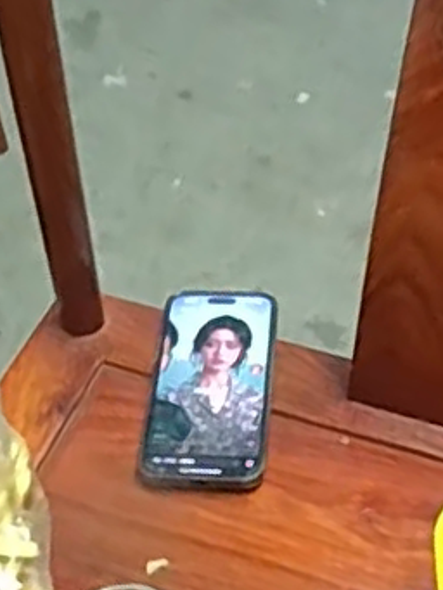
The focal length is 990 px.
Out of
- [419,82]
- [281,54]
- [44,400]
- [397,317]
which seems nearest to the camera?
[419,82]

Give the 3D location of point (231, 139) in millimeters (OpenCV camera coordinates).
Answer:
(13, -222, 1480)

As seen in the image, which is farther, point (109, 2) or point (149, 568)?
point (109, 2)

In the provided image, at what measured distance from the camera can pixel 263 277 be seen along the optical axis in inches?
50.89

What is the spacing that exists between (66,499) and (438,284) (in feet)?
0.854

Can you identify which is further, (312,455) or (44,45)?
(312,455)

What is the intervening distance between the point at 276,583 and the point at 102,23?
128.9 centimetres

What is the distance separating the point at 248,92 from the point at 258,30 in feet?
0.448

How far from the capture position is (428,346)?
0.599 metres

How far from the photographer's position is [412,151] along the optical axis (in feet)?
1.797

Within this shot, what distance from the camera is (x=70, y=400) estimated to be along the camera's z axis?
0.665 metres

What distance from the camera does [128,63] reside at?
5.285 ft

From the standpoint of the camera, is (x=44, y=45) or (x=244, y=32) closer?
(x=44, y=45)

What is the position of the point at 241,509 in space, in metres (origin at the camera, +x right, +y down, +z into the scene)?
(0.012, 0.131, 0.596)

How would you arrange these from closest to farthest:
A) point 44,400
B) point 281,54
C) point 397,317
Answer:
1. point 397,317
2. point 44,400
3. point 281,54

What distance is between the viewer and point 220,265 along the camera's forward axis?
4.315 ft

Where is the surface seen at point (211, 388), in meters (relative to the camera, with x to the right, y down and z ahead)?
(-0.006, 0.061, 0.644)

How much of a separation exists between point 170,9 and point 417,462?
4.023ft

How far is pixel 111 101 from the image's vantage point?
1.553m

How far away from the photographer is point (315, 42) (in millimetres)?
1587

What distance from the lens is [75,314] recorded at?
2.279ft

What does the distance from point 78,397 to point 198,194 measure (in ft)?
2.473

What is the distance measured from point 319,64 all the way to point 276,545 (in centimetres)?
110.2
